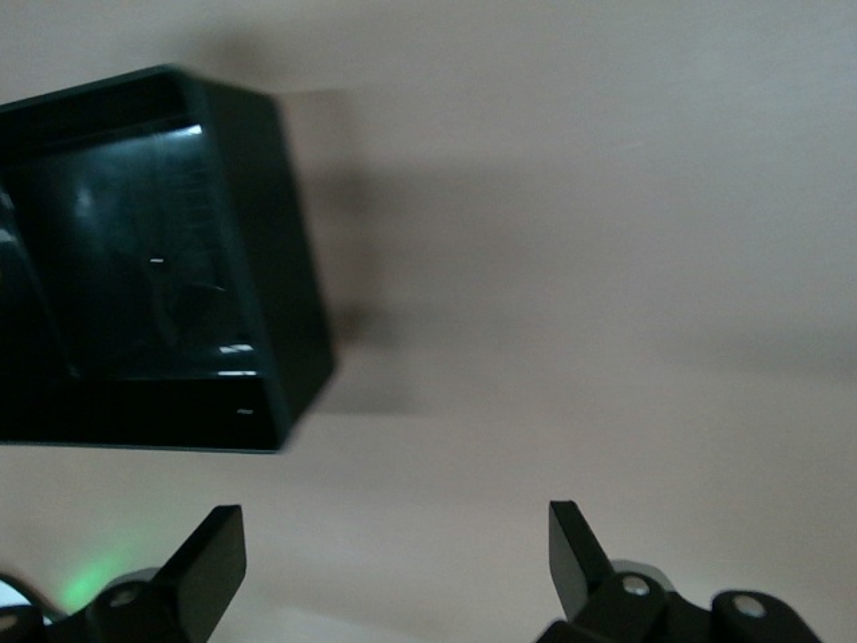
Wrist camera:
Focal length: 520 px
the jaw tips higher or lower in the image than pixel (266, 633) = higher
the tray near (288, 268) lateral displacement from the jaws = 8.5 centimetres left
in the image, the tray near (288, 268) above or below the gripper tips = above
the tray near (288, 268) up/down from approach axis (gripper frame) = 7.5 centimetres up
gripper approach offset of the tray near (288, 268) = 20.1 centimetres
